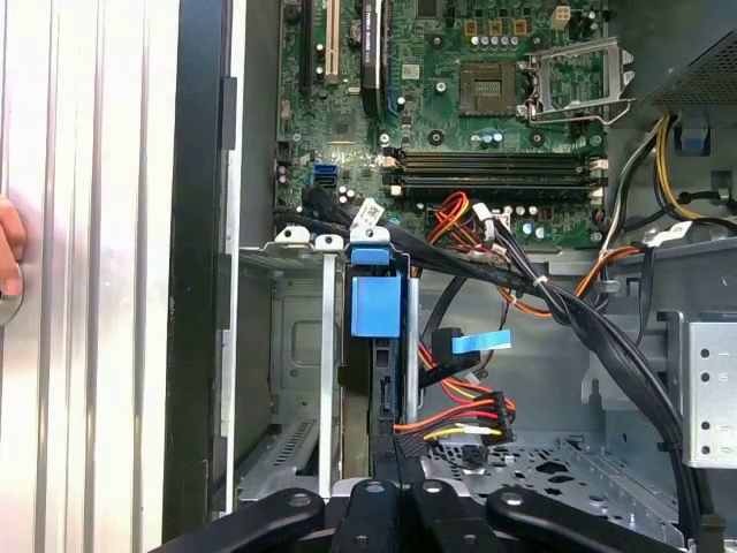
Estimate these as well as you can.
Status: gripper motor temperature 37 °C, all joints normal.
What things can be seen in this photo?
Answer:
An open computer case with a green circuit board, bundles of cables, memory slots, blue plastic parts, a black gripper and part of a person's hand.
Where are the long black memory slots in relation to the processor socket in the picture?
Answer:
The memory slots are just below the processor socket on the green board.
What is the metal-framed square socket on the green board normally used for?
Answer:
Holding a computer's processor
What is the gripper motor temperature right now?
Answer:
The gripper motor temperature is 37 °C.
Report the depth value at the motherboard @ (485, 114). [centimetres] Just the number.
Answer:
34.1
